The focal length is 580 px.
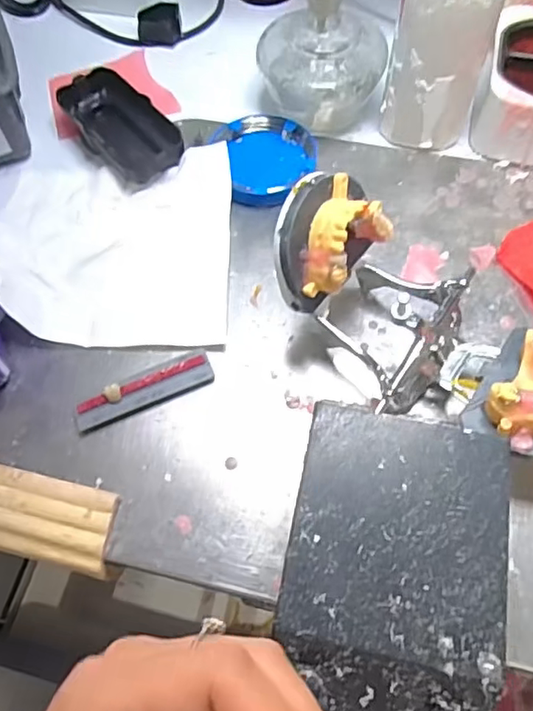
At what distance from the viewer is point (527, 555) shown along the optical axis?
0.30 meters

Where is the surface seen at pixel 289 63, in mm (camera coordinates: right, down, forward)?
(16, -203, 393)

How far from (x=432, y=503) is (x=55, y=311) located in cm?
25.5

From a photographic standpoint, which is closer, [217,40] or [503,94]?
[503,94]

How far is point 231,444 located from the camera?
33.2 centimetres

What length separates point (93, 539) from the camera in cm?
30.9

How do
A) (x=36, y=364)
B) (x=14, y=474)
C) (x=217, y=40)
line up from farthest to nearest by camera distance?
(x=217, y=40) > (x=36, y=364) > (x=14, y=474)

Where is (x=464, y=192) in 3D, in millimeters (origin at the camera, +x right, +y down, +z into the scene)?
(141, -116, 407)

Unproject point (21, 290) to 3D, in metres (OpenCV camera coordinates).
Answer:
(-0.154, -0.041, 0.361)

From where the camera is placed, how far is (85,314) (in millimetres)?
367

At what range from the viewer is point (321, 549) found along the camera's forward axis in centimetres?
22.6

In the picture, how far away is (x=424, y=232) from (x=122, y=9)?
1.194ft

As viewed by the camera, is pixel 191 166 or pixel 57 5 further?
pixel 57 5

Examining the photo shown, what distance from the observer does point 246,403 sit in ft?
1.12

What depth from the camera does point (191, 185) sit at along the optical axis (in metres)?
0.40

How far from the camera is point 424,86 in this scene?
37.7cm

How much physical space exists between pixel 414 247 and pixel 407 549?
0.737 ft

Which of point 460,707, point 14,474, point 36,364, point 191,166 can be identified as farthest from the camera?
point 191,166

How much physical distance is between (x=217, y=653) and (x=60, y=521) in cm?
18.0

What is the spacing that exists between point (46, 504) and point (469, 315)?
27.2cm

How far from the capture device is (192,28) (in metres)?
0.50

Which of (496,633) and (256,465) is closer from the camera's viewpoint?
(496,633)

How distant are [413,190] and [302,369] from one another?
6.53 inches
